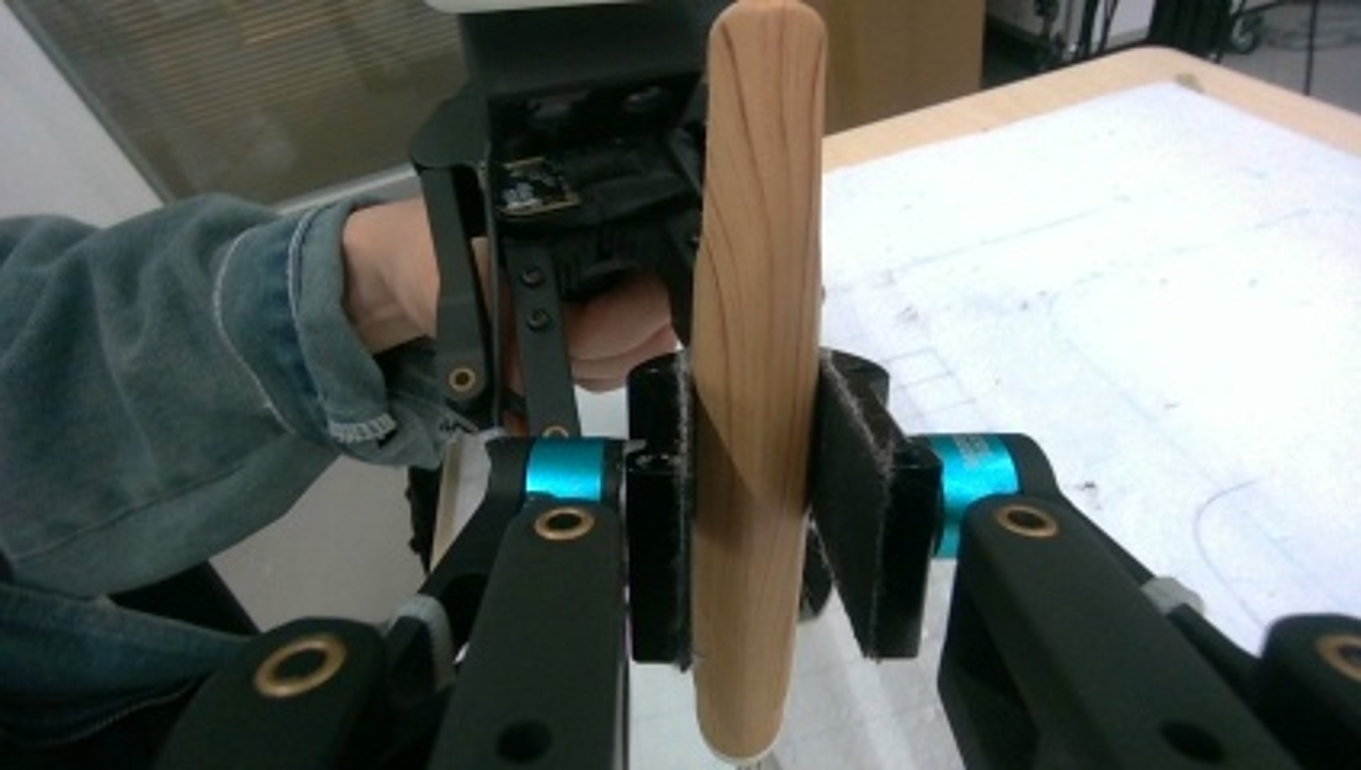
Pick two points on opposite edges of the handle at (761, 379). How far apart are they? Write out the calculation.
Real size: about 1.5 cm
Edge pixels: (690, 378), (815, 381)
Size in pixels = sqrt((815 - 690)^2 + (381 - 378)^2) = 125 px
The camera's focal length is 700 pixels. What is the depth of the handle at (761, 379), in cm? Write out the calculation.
Depth = focal length * real size / size in pixels = 700 * 1.5 / 125 = 8.4 cm
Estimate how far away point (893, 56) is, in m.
1.739
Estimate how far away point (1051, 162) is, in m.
0.443
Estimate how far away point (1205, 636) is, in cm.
6.2
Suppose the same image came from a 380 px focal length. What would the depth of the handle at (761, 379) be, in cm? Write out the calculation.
Depth = focal length * real size / size in pixels = 380 * 1.5 / 125 = 4.6 cm
